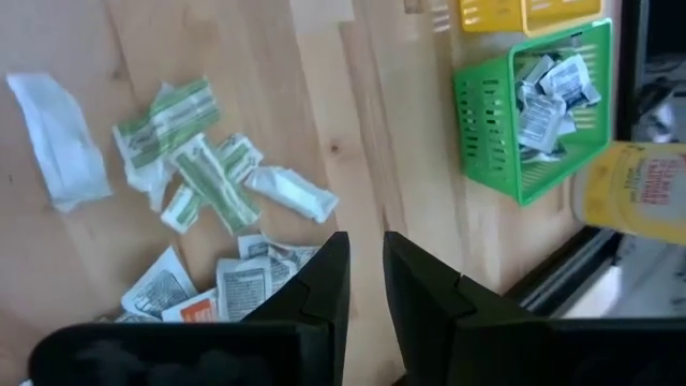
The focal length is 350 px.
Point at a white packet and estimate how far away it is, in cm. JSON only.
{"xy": [68, 154], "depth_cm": 14.5}
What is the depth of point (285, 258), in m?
0.21
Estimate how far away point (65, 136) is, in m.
0.14
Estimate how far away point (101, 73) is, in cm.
14.9
